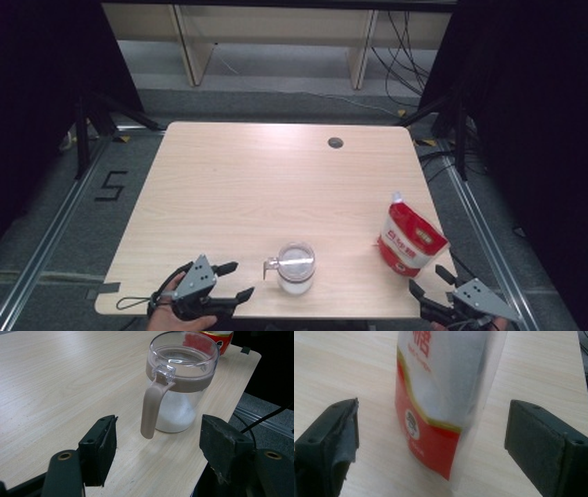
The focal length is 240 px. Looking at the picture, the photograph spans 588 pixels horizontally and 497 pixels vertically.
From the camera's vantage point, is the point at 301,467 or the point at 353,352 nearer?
the point at 301,467

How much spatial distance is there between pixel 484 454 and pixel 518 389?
0.348 ft

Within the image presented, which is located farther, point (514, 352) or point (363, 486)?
point (514, 352)

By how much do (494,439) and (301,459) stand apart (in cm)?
17.7

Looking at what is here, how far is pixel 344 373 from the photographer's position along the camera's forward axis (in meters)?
0.254

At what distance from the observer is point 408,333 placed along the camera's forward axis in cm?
13.4

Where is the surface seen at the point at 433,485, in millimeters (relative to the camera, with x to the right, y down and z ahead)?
(-7, 52, 177)

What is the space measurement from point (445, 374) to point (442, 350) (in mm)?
13

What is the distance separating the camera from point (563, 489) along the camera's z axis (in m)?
0.077

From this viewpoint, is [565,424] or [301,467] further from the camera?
[565,424]

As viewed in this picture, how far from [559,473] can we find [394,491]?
0.121 meters

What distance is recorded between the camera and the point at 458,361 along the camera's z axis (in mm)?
111

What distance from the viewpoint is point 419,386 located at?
142mm

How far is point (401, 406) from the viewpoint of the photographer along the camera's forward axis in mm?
179

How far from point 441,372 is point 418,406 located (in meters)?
0.036

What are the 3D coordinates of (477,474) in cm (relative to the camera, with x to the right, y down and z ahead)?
(2.7, 4.7, 18.9)

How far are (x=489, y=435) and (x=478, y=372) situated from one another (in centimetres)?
11.8

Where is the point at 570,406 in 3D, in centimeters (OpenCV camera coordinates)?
(13.6, -0.9, 26.9)

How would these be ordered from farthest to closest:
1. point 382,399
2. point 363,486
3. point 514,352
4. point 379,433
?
point 514,352 > point 382,399 > point 379,433 > point 363,486

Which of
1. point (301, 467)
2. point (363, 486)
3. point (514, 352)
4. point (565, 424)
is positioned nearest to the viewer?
point (301, 467)

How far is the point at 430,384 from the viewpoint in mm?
132

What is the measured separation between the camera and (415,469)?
184 mm

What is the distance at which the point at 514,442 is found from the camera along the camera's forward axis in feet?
0.332
